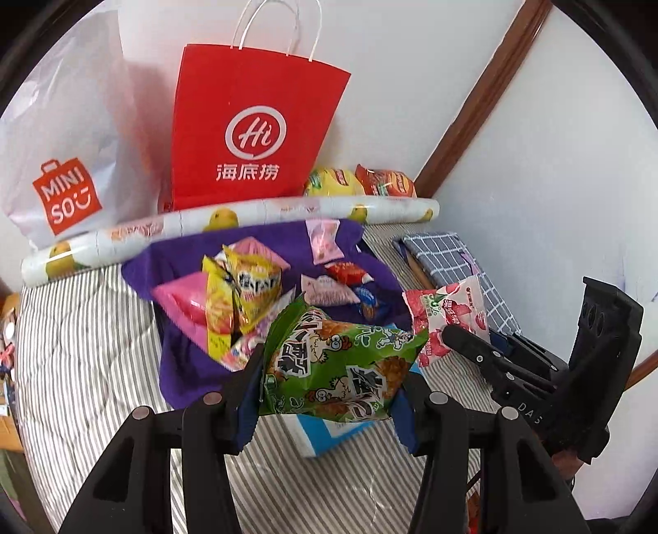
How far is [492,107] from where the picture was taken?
0.456m

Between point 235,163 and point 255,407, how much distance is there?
331 millimetres

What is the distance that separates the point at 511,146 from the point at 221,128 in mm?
694

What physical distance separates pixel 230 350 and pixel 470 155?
77.1 centimetres

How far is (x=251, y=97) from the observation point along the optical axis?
0.775 ft

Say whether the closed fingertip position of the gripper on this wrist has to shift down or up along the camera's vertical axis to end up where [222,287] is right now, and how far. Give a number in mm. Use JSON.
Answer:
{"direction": "up", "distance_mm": 33}

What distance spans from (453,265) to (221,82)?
0.535 meters

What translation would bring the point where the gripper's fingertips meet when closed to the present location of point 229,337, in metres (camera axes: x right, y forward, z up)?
(-0.096, 0.110, -0.018)

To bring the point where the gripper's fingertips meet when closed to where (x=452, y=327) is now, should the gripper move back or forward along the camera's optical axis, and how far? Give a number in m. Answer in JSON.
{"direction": "forward", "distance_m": 0.047}

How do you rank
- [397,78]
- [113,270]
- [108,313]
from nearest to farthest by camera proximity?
[108,313], [113,270], [397,78]

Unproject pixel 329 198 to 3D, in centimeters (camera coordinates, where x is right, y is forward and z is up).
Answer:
(0.9, 41.7, 15.1)

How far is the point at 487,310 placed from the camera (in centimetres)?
46.7

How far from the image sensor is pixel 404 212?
528 millimetres

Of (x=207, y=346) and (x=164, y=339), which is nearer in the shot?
(x=164, y=339)

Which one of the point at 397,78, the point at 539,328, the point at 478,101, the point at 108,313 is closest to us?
the point at 108,313

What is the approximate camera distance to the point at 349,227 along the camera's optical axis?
0.423m

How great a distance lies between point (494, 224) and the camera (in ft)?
1.925

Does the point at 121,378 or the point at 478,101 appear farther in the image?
the point at 478,101

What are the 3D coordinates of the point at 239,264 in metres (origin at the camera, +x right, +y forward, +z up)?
(-0.080, 0.229, 0.020)

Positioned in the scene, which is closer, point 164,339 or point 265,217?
point 164,339

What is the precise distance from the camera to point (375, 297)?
36.8 centimetres

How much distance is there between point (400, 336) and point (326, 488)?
22.8cm

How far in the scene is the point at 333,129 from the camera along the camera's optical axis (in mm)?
458

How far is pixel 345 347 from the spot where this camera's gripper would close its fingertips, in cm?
4.4

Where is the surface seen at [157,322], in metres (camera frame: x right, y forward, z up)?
(-0.174, 0.221, -0.038)

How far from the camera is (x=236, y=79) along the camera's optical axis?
0.206 meters

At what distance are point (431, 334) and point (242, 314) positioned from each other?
17.6cm
